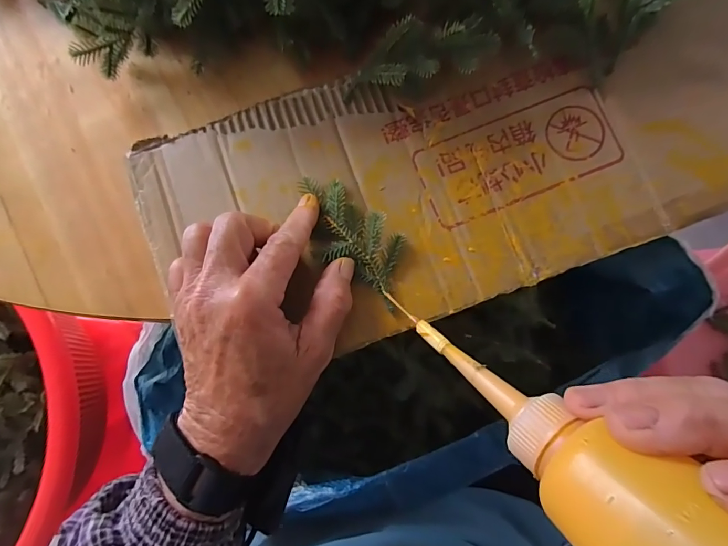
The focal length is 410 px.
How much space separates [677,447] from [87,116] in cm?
36.6

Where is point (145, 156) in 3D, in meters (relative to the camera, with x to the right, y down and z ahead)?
(-0.146, -0.078, 0.275)

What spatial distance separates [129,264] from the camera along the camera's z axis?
0.270 m

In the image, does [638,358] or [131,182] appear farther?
[638,358]

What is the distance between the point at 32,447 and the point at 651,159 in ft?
1.883

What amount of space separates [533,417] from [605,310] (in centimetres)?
30.9

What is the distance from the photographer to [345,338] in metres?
0.251

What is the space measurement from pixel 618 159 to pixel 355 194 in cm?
16.4

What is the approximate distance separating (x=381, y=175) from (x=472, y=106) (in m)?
0.074

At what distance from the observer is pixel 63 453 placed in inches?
15.39

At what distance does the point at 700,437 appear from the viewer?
0.125 metres

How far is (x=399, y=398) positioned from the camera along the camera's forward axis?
0.369 metres

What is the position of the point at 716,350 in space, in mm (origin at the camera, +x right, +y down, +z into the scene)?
(571, 126, 674)

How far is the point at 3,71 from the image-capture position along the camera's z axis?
0.296 m

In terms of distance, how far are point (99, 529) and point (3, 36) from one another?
1.126 ft

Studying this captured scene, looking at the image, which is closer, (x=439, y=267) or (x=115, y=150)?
(x=439, y=267)

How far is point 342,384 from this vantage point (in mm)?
390

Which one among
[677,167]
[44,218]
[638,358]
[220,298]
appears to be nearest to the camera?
[220,298]

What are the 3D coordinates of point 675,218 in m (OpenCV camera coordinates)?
(0.188, -0.033, 0.250)

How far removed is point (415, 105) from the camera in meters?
0.265

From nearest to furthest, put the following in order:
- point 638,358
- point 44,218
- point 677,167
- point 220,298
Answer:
point 220,298
point 677,167
point 44,218
point 638,358

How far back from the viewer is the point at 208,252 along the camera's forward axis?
0.718 ft
